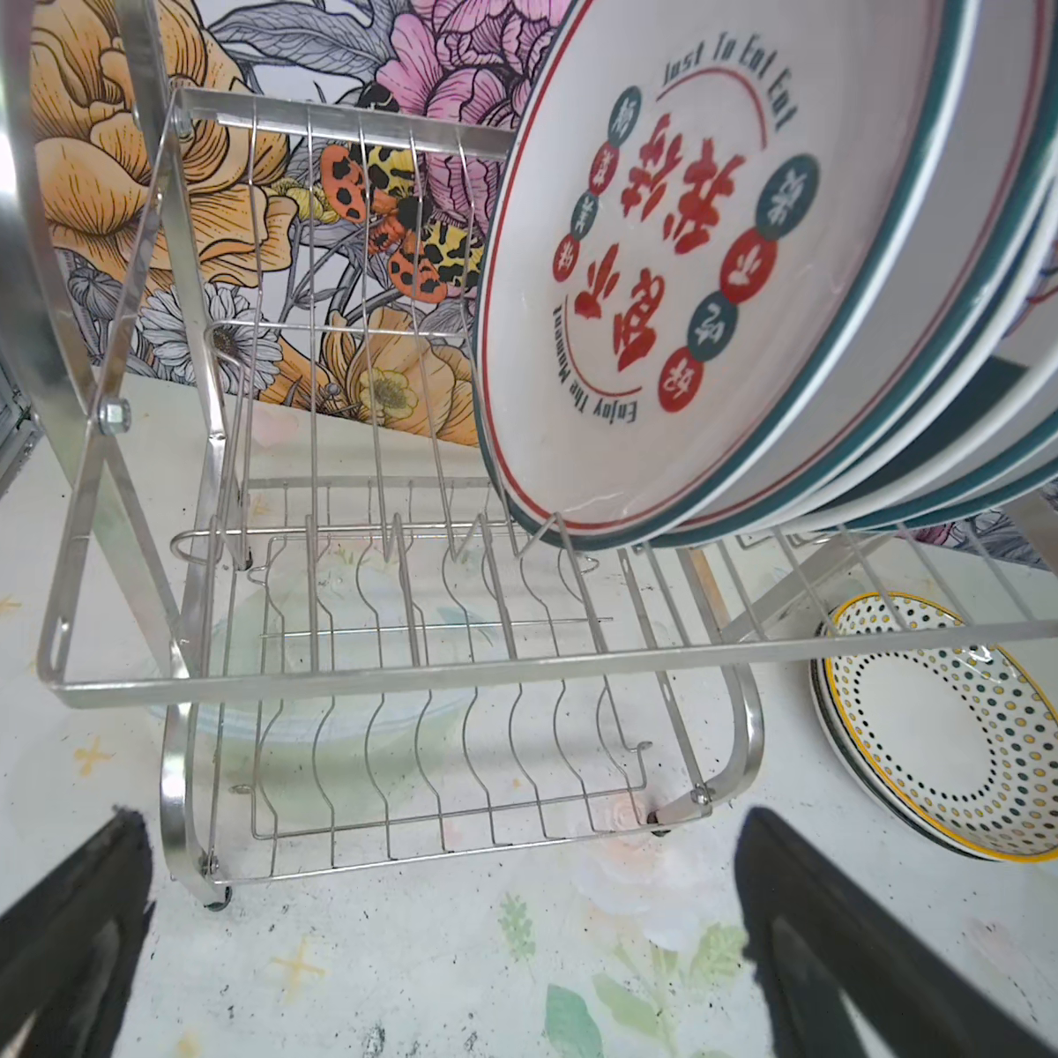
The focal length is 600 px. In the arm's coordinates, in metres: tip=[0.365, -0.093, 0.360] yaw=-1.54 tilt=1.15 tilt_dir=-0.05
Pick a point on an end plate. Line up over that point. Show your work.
End plate: at (676, 275)
Where the gripper would land: (336, 983)
Offset right in the image ≈ 0.070 m
Offset up in the image ≈ 0.148 m
Image right, in the arm's axes = (cos(yaw), sin(yaw)) = (cos(-1.54), sin(-1.54)) = (0.031, -1.000)
Image up, in the arm's axes = (-sin(yaw), cos(yaw)) = (1.000, 0.031)
Move = offset right × image right + offset up × image up = 0.070 × (0.031, -1.000) + 0.148 × (1.000, 0.031) = (0.150, -0.065) m
Target = tip + move = (0.365, -0.093) + (0.150, -0.065) = (0.515, -0.158) m
Length of the move = √(0.150² + (-0.065)²) = 0.163 m
Lined up before moving (within 0.02 m)? 0.163 ≥ 0.02, so no
